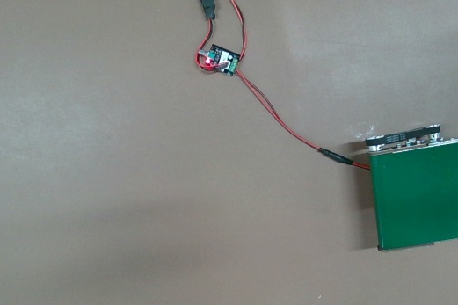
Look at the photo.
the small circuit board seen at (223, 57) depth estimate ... 543 mm
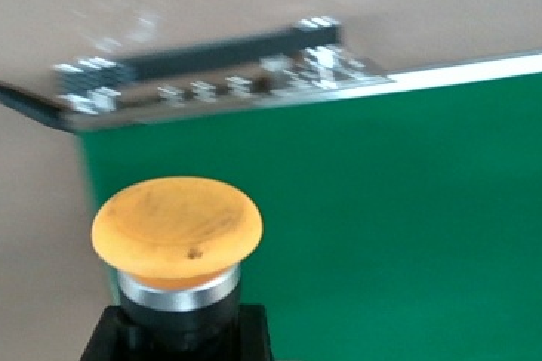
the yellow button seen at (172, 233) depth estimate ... 129 mm
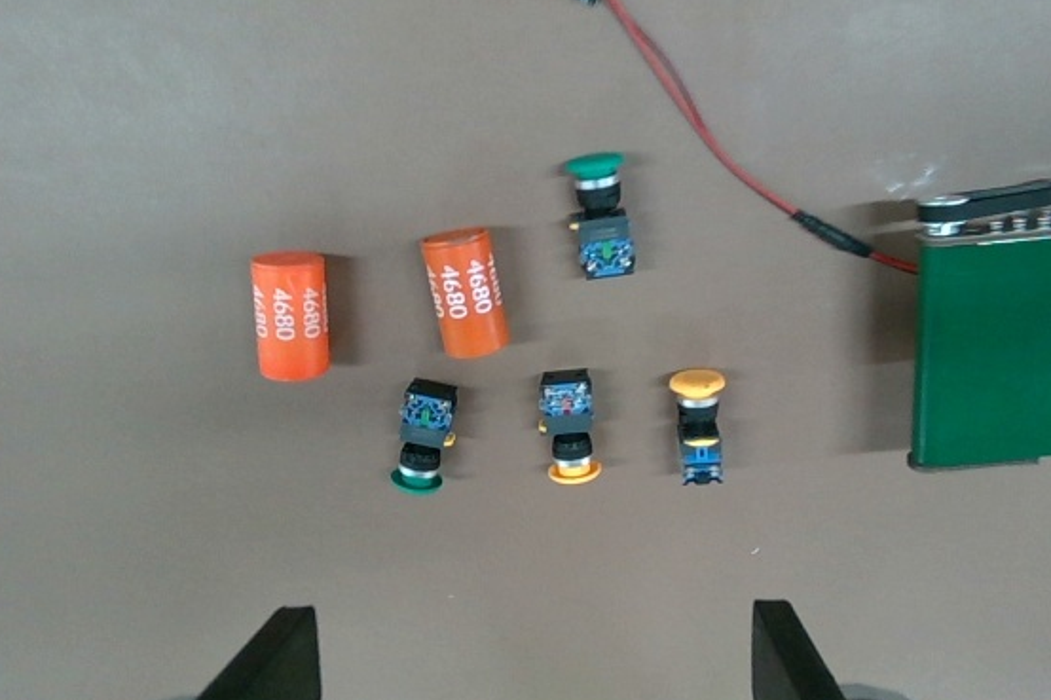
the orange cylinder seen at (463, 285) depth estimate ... 475 mm
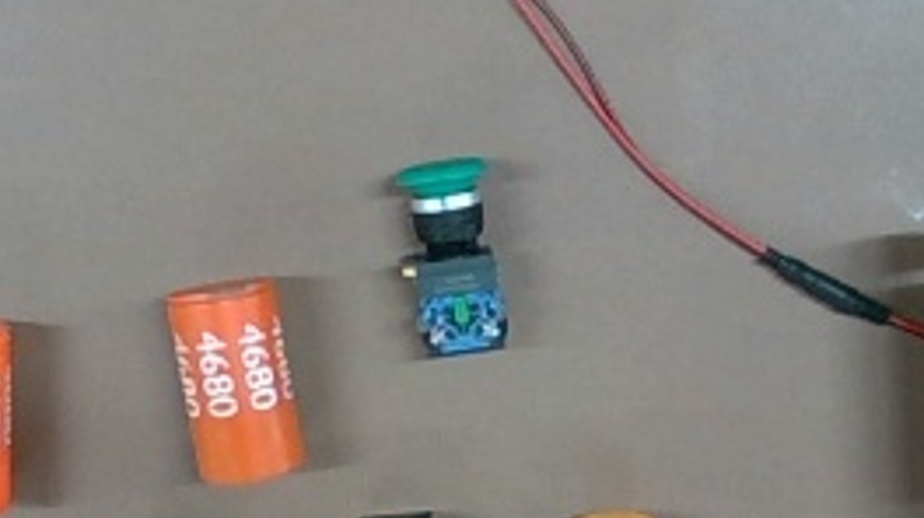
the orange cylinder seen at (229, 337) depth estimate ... 547 mm
